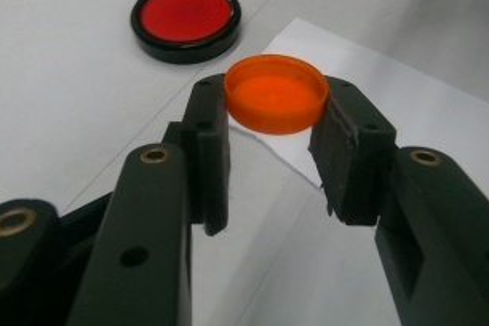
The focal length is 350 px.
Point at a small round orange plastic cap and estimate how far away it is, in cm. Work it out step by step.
Position in the image: (277, 93)
Endpoints: (226, 95), (326, 95)
Apparent size = 326 - 226 = 100 px
Real size: about 2.4 cm
Depth = focal length * real size / apparent size = 350 * 2.4 / 100 = 8.4 cm
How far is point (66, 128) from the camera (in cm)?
18.4
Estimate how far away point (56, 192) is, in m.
0.164
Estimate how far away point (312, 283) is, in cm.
14.4
